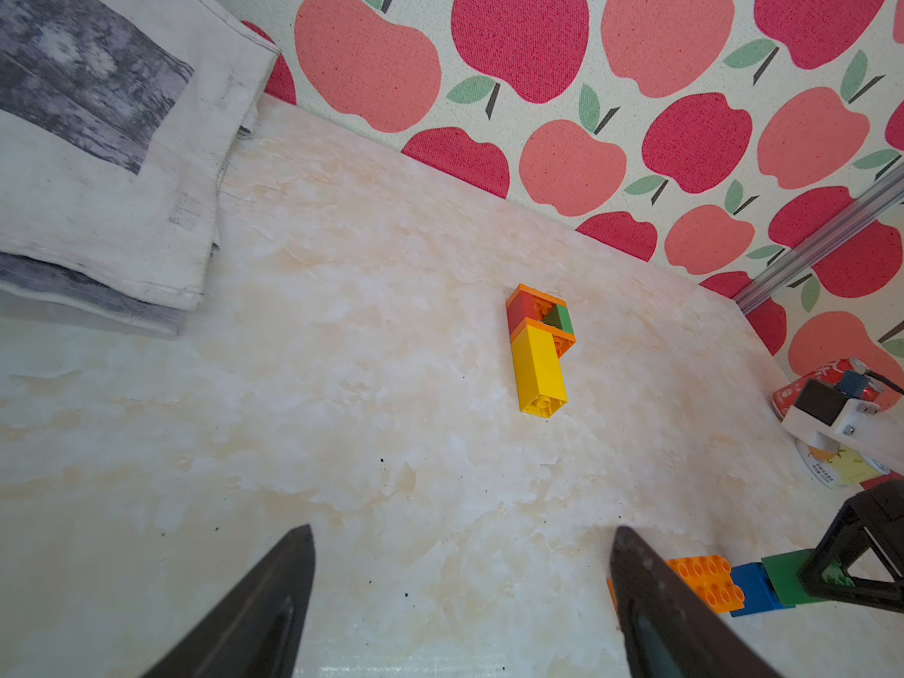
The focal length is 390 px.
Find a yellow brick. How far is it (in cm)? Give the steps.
Pixel: (541, 391)
Edges: (516, 376), (560, 367)
Apparent size = √((560 − 516)² + (376 − 367)²) = 45 px
Physical size ≈ 4.3 cm
Distance from the camera = focal length × physical size / apparent size = 390 × 4.3 / 45 = 37.3 cm
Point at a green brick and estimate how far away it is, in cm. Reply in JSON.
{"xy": [557, 318], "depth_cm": 43.9}
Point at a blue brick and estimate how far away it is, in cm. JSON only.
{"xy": [750, 577], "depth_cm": 32.3}
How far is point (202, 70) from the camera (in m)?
0.37
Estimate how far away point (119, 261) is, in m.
0.23
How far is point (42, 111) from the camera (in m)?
0.25
